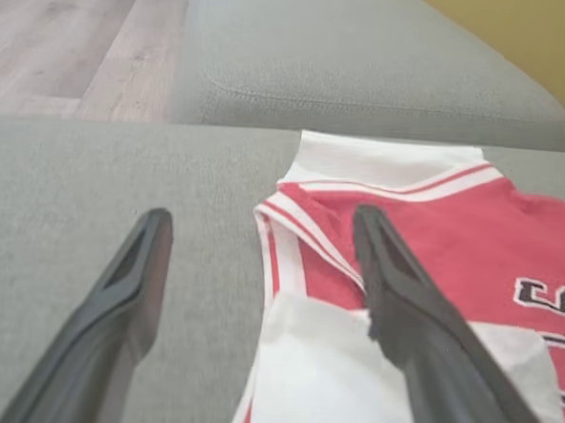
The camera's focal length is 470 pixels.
Is the spot at pixel x=369, y=353 located more distant from the camera compared to the spot at pixel x=558, y=72? Return a boolean.
false
Need the camera-distance difference: the spot at pixel x=95, y=76 minus the spot at pixel x=316, y=378. Use millimeters.
around 1075 millimeters
How far does the spot at pixel x=53, y=25 lie from the point of view of this shot? Use millimeters.
around 1569 millimeters
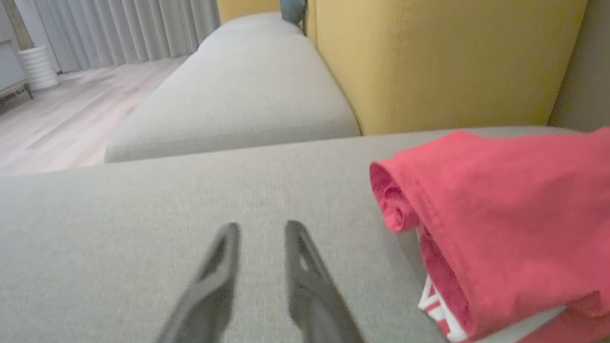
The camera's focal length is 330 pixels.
Is the spot at pixel x=603, y=56 located more distant from the camera compared to the spot at pixel x=468, y=170? Return a boolean.
true
Need the camera-distance difference: the yellow backrest at x=450, y=26 minus the spot at pixel x=263, y=330. Use millimeters.
around 328 millimeters
How far does the spot at pixel x=288, y=129 lie from the point of view of this shot? Use millimeters.
around 667 millimeters
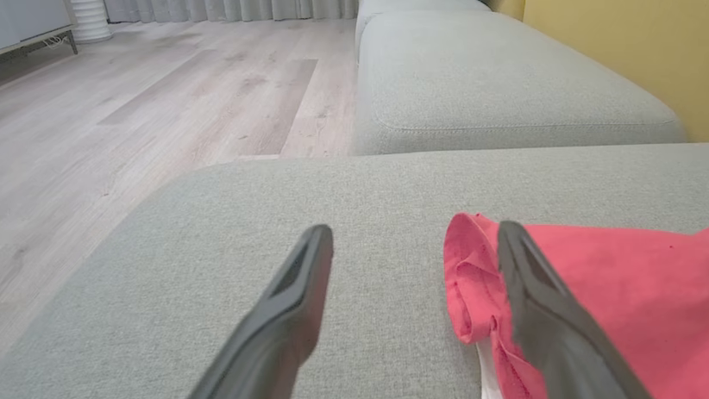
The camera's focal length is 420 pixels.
Is the spot at pixel x=567, y=342 located more distant from the camera compared to the spot at pixel x=281, y=215? Return a boolean.
false
Need the camera-distance difference: the spot at pixel x=246, y=138 minus the spot at pixel x=641, y=122. Use millimeters.
around 859 millimeters
How far does the garment at x=671, y=336 lie from the point of view of this shot? Use millimeters.
around 202 millimeters
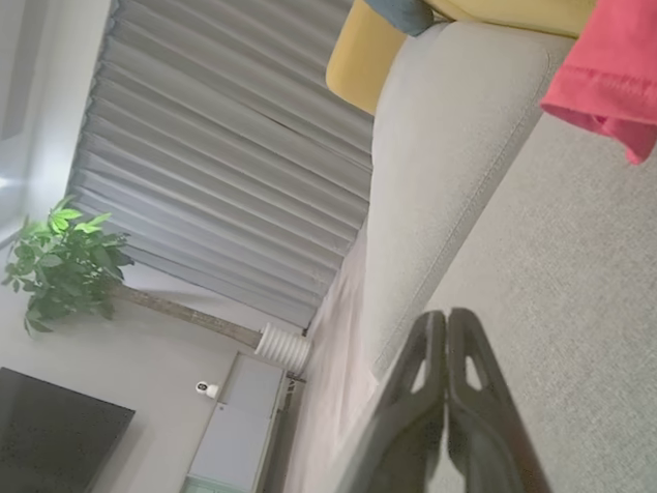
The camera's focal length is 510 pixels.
Is the spot at pixel x=286, y=248 located more distant from the camera compared to the spot at pixel x=463, y=126? Return a boolean.
true
Need the camera-distance difference: the spot at pixel x=23, y=103 minus the spot at pixel x=244, y=424. Use millimeters.
around 990 millimeters
How far does the spot at pixel x=553, y=206 lie from the point of view of this shot? Use millimeters.
around 300 millimeters
